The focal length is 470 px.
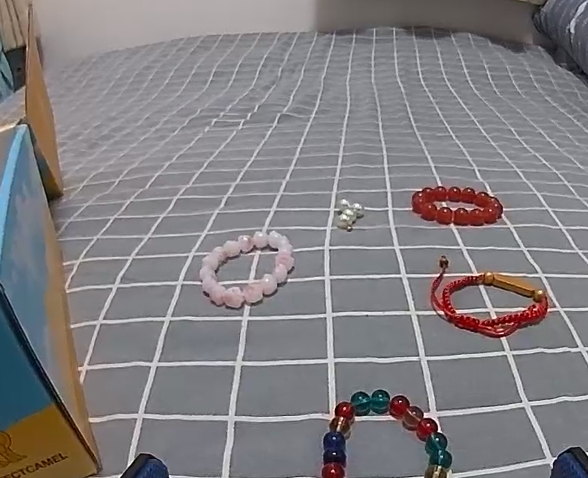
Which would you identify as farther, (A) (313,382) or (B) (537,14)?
(B) (537,14)

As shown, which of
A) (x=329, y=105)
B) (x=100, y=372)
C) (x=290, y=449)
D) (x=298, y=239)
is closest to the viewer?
(x=290, y=449)

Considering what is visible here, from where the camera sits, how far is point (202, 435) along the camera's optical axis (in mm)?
205

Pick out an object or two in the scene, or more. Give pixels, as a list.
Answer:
- multicolour bracelet [388,456]

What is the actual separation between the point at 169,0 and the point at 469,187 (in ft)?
3.606

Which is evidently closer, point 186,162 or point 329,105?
point 186,162

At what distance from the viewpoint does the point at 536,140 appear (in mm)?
591

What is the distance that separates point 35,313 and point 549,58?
1218 mm

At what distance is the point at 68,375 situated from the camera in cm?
21.3

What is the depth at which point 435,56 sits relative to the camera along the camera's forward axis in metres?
0.977

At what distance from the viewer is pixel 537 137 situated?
604mm

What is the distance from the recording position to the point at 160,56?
3.623 feet

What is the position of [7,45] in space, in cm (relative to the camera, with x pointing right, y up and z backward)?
(-81.8, 58.3, -107.2)

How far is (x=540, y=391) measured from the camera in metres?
0.209

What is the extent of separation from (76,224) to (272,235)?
0.675 feet

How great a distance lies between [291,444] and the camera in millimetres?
196

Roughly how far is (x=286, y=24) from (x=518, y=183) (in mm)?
933

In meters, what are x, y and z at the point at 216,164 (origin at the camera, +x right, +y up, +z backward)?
(-0.089, 0.087, -0.530)
